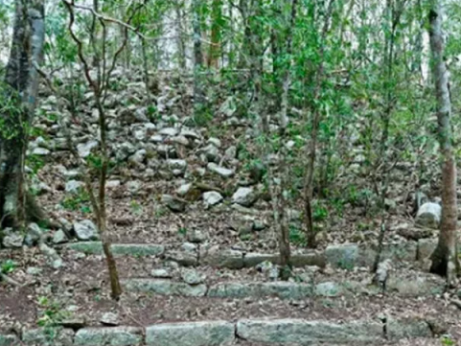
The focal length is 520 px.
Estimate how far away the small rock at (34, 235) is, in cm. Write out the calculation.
Endpoints: (33, 222), (33, 245)
Physical span ≈ 21.1 cm
Apparent span = 245 − 222 = 23 px
Distance from the camera = focal length × physical span ÷ apparent span = 520 × 21.1 ÷ 23 = 477.0 cm
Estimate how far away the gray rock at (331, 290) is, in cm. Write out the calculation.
Endpoints: (314, 289), (344, 289)
Physical span ≈ 25.7 cm
Apparent span = 344 − 314 = 30 px
Distance from the camera = focal length × physical span ÷ apparent span = 520 × 25.7 ÷ 30 = 445.5 cm
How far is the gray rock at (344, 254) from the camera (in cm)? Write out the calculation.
Endpoints: (323, 254), (360, 254)
Physical span ≈ 36.6 cm
Apparent span = 360 − 323 = 37 px
Distance from the camera = focal length × physical span ÷ apparent span = 520 × 36.6 ÷ 37 = 514.4 cm
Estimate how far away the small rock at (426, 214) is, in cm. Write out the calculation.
Endpoints: (415, 214), (441, 214)
Physical span ≈ 29.3 cm
Apparent span = 441 − 415 = 26 px
Distance from the camera = focal length × physical span ÷ apparent span = 520 × 29.3 ÷ 26 = 586.0 cm
